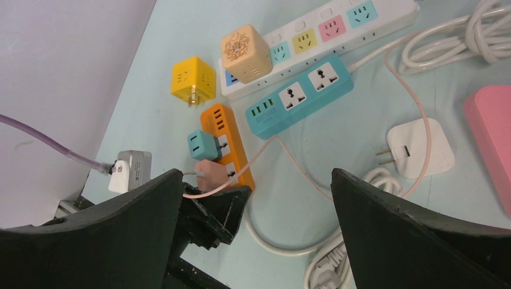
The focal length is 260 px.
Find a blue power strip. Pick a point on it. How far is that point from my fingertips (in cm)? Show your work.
Where the fingertips would meet: at (256, 175), depth ≈ 14.9 cm
Blue power strip: at (323, 83), depth ≈ 35.2 cm
Ahead = object depth − fingertip depth = 35.2 − 14.9 = 20.3 cm
Right of the fingertips ≈ 9.1 cm
Down from the fingertips ≈ -10.1 cm
Total distance = √(ahead² + right² + down²) = √(20.3² + 9.1² + (-10.1)²) = 24.4 cm
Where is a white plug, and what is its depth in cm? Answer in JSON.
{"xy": [407, 135], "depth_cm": 30.1}
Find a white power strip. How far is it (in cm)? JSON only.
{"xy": [348, 22], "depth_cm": 35.8}
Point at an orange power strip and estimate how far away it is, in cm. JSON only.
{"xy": [217, 117], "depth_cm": 42.8}
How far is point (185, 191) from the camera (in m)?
0.283
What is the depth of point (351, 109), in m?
0.356
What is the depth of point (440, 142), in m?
0.282
